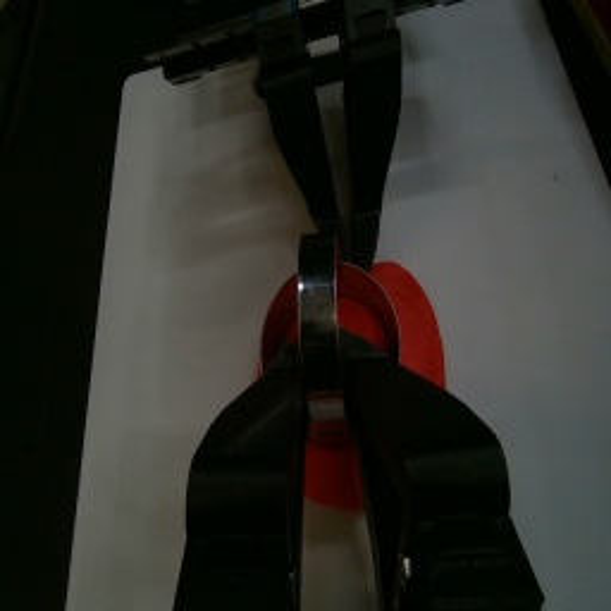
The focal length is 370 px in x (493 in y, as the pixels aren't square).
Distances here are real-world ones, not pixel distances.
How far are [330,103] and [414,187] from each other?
68 millimetres

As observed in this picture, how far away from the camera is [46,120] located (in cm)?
26.4

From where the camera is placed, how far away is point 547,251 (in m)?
0.170

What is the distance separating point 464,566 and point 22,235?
274 millimetres

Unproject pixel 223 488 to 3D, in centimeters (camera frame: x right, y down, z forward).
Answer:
(-1.5, 2.6, 7.1)

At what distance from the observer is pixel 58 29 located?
295mm

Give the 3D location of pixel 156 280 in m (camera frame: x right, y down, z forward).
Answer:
(-0.081, -0.011, 0.205)

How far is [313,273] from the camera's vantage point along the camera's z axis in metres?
0.103

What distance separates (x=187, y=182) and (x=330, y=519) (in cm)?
16.1

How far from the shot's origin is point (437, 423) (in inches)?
3.12

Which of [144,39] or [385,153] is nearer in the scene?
[385,153]

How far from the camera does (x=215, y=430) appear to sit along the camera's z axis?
0.267 feet

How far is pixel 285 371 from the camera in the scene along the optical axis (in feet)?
0.358

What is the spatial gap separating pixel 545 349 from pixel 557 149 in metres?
0.082

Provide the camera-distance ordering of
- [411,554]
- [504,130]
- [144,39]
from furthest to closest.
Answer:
[144,39], [504,130], [411,554]

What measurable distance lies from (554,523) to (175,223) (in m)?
0.208

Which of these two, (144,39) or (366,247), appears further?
(144,39)

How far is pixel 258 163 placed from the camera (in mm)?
217

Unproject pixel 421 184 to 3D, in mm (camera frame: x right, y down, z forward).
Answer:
(61, -47, 193)

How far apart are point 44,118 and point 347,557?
0.961ft

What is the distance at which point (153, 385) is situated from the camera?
0.186m

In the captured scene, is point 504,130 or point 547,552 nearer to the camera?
point 547,552

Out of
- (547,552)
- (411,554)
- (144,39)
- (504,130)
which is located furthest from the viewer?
(144,39)
